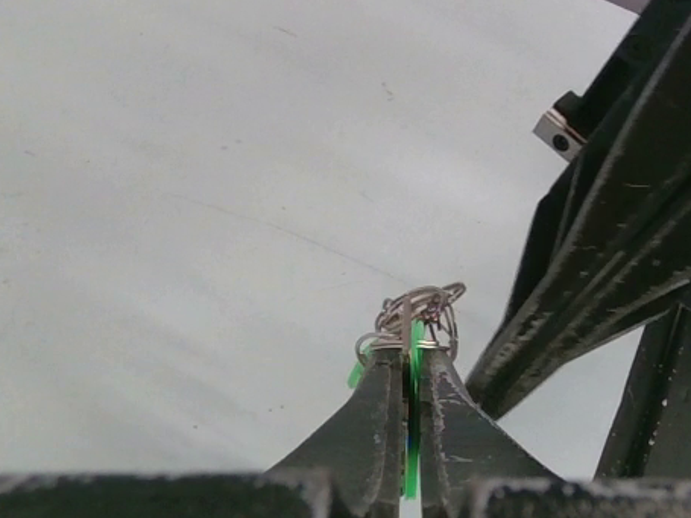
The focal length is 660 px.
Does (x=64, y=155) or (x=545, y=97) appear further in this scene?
(x=545, y=97)

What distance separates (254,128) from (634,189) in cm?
43.8

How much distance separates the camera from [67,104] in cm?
54.9

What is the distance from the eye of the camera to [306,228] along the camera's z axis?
49.5 centimetres

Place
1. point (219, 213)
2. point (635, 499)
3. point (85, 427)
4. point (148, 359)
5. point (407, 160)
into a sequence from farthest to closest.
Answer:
1. point (407, 160)
2. point (219, 213)
3. point (148, 359)
4. point (85, 427)
5. point (635, 499)

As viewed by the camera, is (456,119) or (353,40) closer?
(456,119)

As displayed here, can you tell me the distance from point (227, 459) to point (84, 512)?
0.385 meters

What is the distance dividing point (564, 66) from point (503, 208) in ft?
0.645

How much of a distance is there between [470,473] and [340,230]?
1.385ft

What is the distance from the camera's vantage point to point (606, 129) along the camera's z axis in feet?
0.549

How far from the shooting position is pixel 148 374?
427 millimetres

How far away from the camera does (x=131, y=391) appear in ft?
1.380

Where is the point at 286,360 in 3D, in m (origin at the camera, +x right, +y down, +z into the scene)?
(-0.038, 0.067, 0.436)

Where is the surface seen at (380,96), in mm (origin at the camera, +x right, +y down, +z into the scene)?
(32, -142, 577)

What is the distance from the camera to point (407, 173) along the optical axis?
53.0 centimetres

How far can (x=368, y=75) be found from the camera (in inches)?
23.23

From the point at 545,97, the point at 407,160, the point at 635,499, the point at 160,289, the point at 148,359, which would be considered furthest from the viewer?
the point at 545,97

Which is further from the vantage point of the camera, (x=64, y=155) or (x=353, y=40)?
(x=353, y=40)

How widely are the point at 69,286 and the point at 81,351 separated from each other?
0.165 ft

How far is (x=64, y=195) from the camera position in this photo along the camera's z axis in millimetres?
499

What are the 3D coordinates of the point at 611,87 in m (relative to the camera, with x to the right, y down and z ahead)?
(0.076, -0.049, 0.181)

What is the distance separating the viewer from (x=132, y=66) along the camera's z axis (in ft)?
1.892

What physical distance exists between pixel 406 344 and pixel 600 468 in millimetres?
336
